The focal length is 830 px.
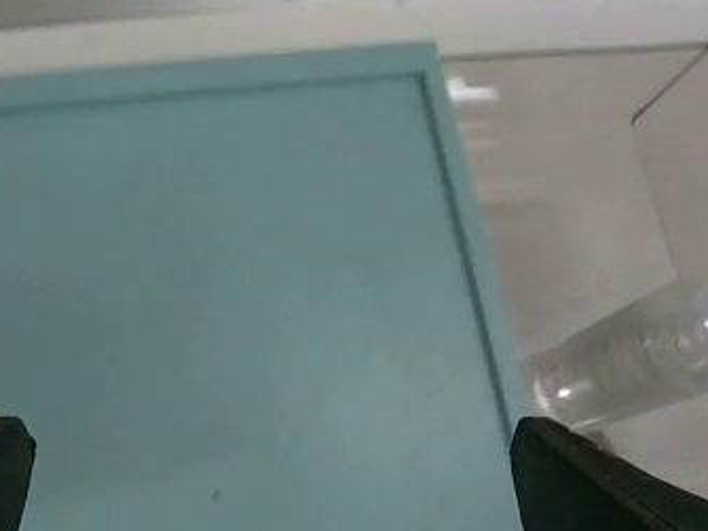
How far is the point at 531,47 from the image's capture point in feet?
1.826

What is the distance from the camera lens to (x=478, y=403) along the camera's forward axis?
11.58 inches

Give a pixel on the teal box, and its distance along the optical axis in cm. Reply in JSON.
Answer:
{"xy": [161, 462], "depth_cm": 26.6}

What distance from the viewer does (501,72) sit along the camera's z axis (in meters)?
0.546

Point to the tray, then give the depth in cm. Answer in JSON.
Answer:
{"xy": [690, 92], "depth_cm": 40.8}

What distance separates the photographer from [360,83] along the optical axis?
0.331m

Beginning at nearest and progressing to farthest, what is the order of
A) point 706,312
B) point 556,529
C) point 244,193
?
point 556,529
point 706,312
point 244,193

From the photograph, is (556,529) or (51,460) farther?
(51,460)

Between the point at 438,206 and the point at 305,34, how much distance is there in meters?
0.250

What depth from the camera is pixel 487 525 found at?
0.279 m

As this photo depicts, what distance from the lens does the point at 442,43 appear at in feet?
1.791

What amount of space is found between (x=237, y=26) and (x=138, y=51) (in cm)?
6.3

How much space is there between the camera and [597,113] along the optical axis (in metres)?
0.547

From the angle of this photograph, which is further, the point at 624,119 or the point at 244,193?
the point at 624,119

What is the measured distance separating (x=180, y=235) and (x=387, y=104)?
0.097 metres

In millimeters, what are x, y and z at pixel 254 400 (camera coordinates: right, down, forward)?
(-34, 46, 279)

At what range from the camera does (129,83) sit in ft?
1.012

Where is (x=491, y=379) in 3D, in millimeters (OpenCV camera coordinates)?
(49, 41, 298)

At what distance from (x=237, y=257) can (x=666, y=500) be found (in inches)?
8.39
